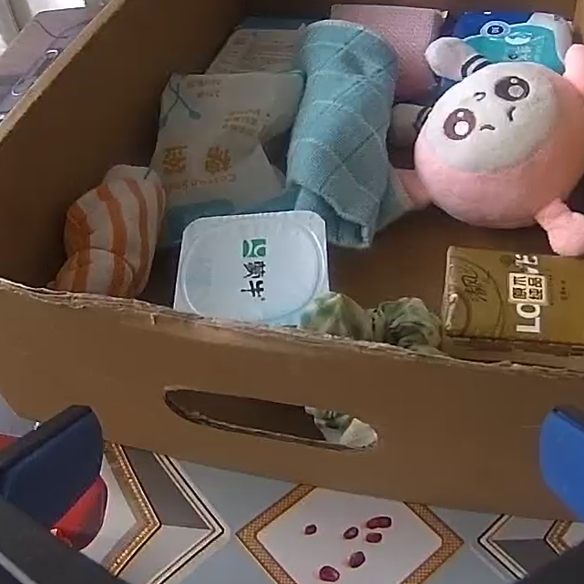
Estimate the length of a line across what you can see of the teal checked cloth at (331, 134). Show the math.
True size ≈ 5.4 cm
Edge pixels: (291, 138), (388, 129)
Apparent size = sqrt((388 - 291)^2 + (138 - 129)^2) = 97 px
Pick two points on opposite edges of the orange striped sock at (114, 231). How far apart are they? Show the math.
True size ≈ 4.7 cm
Edge pixels: (64, 219), (157, 243)
Apparent size = sqrt((157 - 64)^2 + (243 - 219)^2) = 96 px
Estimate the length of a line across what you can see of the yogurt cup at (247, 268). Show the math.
True size ≈ 6.2 cm
Edge pixels: (178, 268), (327, 268)
Apparent size = 327 - 178 = 149 px
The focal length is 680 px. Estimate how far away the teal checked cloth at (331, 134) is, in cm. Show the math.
Depth = focal length * true size / apparent size = 680 * 5.4 / 97 = 37.9 cm
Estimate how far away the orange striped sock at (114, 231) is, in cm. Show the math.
Depth = focal length * true size / apparent size = 680 * 4.7 / 96 = 33.3 cm
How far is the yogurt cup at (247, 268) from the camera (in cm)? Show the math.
Depth = focal length * true size / apparent size = 680 * 6.2 / 149 = 28.3 cm
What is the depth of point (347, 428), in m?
0.265
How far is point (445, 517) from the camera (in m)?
0.280
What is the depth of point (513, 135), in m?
0.317
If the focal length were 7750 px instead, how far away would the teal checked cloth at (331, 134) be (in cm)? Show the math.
Depth = focal length * true size / apparent size = 7750 * 5.4 / 97 = 431.4 cm
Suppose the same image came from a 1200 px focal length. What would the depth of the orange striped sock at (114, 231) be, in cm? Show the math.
Depth = focal length * true size / apparent size = 1200 * 4.7 / 96 = 58.8 cm
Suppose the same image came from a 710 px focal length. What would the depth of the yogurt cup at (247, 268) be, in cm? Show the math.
Depth = focal length * true size / apparent size = 710 * 6.2 / 149 = 29.5 cm
